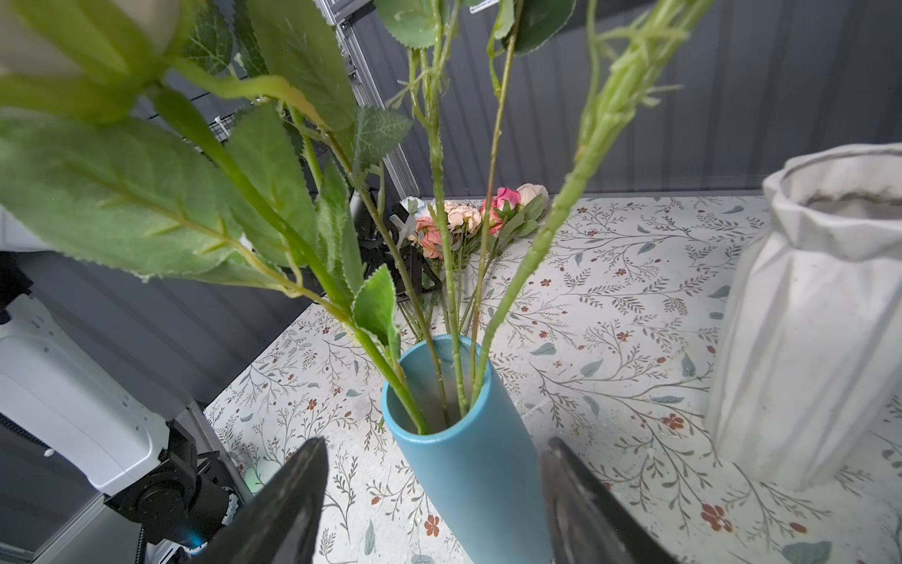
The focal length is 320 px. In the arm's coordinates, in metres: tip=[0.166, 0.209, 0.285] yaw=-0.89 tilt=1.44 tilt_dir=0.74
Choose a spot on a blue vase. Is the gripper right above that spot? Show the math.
Blue vase: pixel (474, 463)
Going straight down, the gripper lands: below the image
Error right in the image ≈ -0.009 m
Error up in the image ≈ 0.040 m
Image right, in the arm's axes = (cos(yaw), sin(yaw)) = (cos(-0.89), sin(-0.89)) = (0.629, -0.777)
Image up, in the arm's axes = (-sin(yaw), cos(yaw)) = (0.777, 0.629)
Move = error right · image right + error up · image up = -0.009 · (0.629, -0.777) + 0.040 · (0.777, 0.629) = (0.025, 0.032) m
Target = tip + move = (0.166, 0.209) + (0.025, 0.032) = (0.191, 0.241) m
Distance to move = √(0.025² + 0.032²) = 0.041 m
Lined up (within 0.02 m)? 0.041 ≥ 0.02, so no
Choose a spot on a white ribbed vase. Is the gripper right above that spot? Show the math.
White ribbed vase: pixel (809, 355)
Going straight down, the gripper lands: below the image
Error right in the image ≈ 0.182 m
Error up in the image ≈ 0.071 m
Image right, in the arm's axes = (cos(yaw), sin(yaw)) = (cos(-0.89), sin(-0.89)) = (0.629, -0.777)
Image up, in the arm's axes = (-sin(yaw), cos(yaw)) = (0.777, 0.629)
Move = error right · image right + error up · image up = 0.182 · (0.629, -0.777) + 0.071 · (0.777, 0.629) = (0.170, -0.097) m
Target = tip + move = (0.166, 0.209) + (0.170, -0.097) = (0.336, 0.112) m
Distance to move = √(0.170² + (-0.097)²) = 0.196 m
Lined up (within 0.02 m)? 0.196 ≥ 0.02, so no
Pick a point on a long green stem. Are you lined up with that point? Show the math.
Long green stem: pixel (512, 42)
Going straight down, the gripper lands: below the image
Error right in the image ≈ 0.071 m
Error up in the image ≈ 0.137 m
Image right, in the arm's axes = (cos(yaw), sin(yaw)) = (cos(-0.89), sin(-0.89)) = (0.629, -0.777)
Image up, in the arm's axes = (-sin(yaw), cos(yaw)) = (0.777, 0.629)
Move = error right · image right + error up · image up = 0.071 · (0.629, -0.777) + 0.137 · (0.777, 0.629) = (0.151, 0.031) m
Target = tip + move = (0.166, 0.209) + (0.151, 0.031) = (0.317, 0.240) m
Distance to move = √(0.151² + 0.031²) = 0.154 m
Lined up (within 0.02 m)? 0.154 ≥ 0.02, so no
